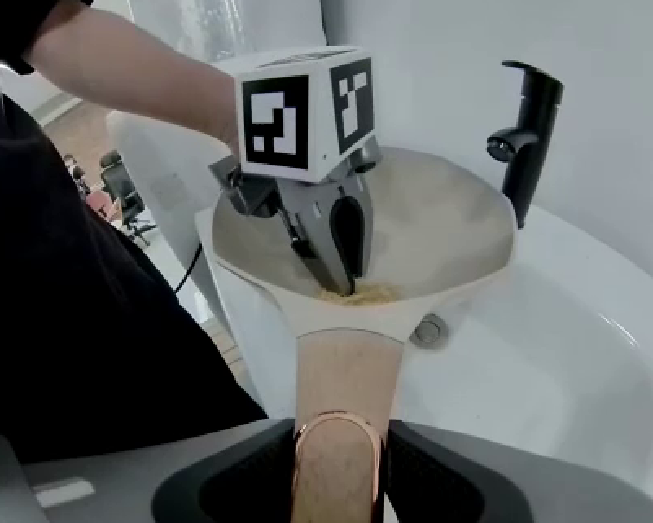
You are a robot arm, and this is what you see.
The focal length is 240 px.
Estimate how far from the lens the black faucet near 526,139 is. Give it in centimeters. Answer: Estimated at 19.1 centimeters.
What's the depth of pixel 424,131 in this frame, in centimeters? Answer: It's about 43.8 centimeters away.
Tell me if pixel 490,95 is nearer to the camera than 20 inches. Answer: Yep.
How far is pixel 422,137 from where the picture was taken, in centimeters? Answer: Maybe 44.9 centimeters.
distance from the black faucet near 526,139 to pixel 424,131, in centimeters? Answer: Estimated: 27.8 centimeters.
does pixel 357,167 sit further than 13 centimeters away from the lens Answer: Yep.
